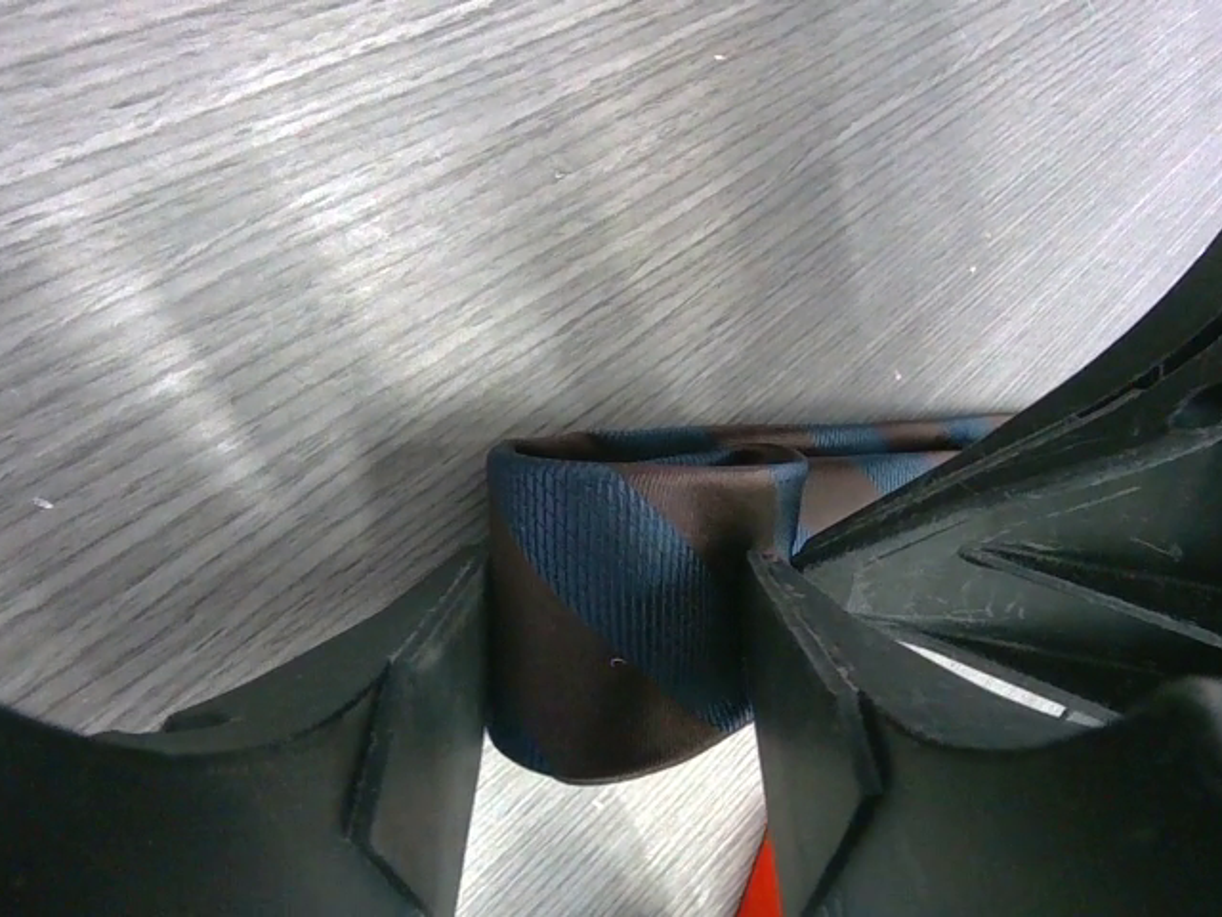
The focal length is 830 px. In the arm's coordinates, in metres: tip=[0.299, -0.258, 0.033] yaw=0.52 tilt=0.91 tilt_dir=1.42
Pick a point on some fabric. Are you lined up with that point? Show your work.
Fabric: at (632, 514)
Going straight down, the gripper lands at: (612, 561)
Gap right in the image ≈ -0.010 m (measured parallel to the ground, though from here the point appears right of the landing spot)
Gap up in the image ≈ 0.014 m
Image right, in the arm's axes = (cos(yaw), sin(yaw)) = (cos(0.52), sin(0.52)) = (0.868, 0.497)
Image up, in the arm's axes = (-sin(yaw), cos(yaw)) = (-0.497, 0.868)
Move = gap right * image right + gap up * image up = -0.010 * (0.868, 0.497) + 0.014 * (-0.497, 0.868) = (-0.016, 0.007) m
Target = tip + move = (0.299, -0.258) + (-0.016, 0.007) = (0.283, -0.251) m
Length of the move = sqrt((-0.016)^2 + 0.007^2) = 0.017 m
Lined up (within 0.02 m)? 0.017 < 0.02, so yes
